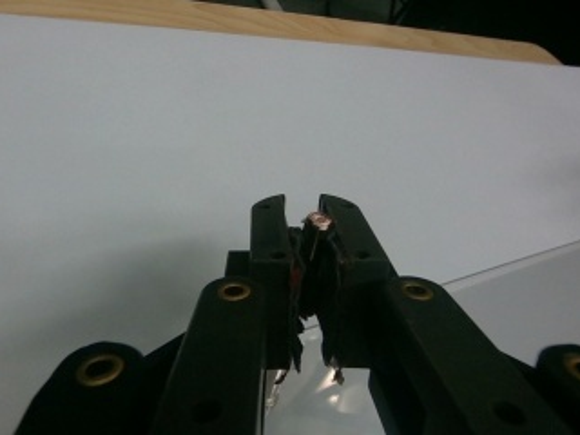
Distance, pixel <91, 294> to the spot seen at <316, 220>? Answer: 7.9 centimeters
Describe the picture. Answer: A black robot gripper holds a small dark object with a shiny coppery tip above a pale surface, with a clear, shiny item below and a wooden edge in the background.
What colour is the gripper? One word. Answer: Black
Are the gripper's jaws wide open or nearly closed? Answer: Nearly closed
checking depth order, the spot seen at <316, 220> or pixel <91, 294> nearer the camera? Answer: the spot seen at <316, 220>
From the camera, how far is pixel <408, 240>? Answer: 19.4 centimeters
